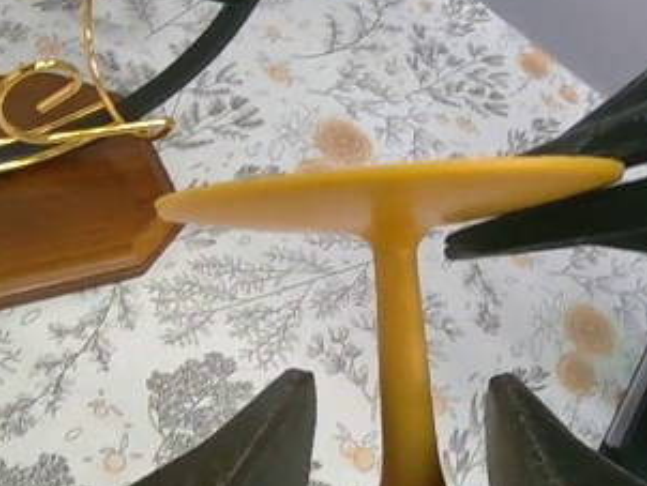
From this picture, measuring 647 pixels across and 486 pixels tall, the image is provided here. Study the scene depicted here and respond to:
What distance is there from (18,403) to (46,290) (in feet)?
0.189

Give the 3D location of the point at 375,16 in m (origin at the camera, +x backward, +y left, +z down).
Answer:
(-0.649, -0.041, -0.174)

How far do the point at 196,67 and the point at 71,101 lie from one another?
8.5cm

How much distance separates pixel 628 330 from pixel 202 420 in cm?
29.7

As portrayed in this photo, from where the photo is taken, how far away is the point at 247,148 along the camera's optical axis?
52.2 cm

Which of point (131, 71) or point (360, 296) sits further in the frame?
point (131, 71)

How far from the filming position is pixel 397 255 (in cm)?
13.5

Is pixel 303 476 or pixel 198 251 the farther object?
pixel 198 251

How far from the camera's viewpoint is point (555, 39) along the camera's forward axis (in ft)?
2.479

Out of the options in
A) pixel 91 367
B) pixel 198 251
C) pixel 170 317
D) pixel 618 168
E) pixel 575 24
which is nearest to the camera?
pixel 618 168

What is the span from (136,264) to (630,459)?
299mm

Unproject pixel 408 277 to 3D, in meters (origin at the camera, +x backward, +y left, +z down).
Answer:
(-0.136, -0.014, 0.006)

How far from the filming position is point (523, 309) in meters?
0.521

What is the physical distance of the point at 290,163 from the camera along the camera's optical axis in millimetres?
527

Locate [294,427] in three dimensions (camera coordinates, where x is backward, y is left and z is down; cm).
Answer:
(-12.5, 0.4, 2.8)

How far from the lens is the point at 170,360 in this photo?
1.377ft

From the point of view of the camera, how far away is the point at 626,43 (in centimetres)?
72.8

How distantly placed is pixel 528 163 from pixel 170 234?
0.356m

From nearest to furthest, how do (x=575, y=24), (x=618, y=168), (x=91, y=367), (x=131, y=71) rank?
(x=618, y=168) → (x=91, y=367) → (x=131, y=71) → (x=575, y=24)

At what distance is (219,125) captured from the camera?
20.69 inches

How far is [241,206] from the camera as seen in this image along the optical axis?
0.398 ft

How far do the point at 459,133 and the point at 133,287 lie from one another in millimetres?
274

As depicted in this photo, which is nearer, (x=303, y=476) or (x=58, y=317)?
(x=303, y=476)
